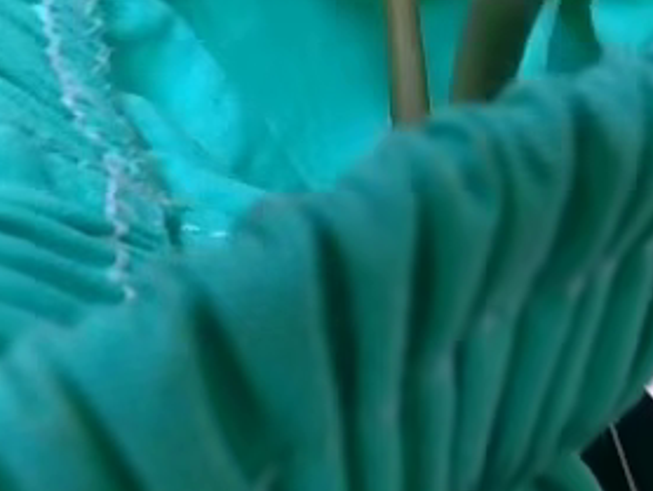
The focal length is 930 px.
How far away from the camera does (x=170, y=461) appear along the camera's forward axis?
0.061 m

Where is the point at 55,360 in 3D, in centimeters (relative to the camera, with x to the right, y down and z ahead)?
(-1.7, 0.7, 5.9)

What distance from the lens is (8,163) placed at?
7.5 cm

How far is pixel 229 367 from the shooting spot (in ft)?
0.198

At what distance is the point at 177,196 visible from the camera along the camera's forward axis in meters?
0.086

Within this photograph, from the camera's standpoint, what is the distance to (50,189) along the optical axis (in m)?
0.076

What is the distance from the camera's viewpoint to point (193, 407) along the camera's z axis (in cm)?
6.0

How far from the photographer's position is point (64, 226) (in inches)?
2.90

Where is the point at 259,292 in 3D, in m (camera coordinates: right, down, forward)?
(-0.004, 0.003, 0.059)

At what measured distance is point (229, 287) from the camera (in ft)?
0.194

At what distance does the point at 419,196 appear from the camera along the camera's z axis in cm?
6.0

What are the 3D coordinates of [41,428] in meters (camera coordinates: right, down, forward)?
(-0.017, 0.011, 0.058)
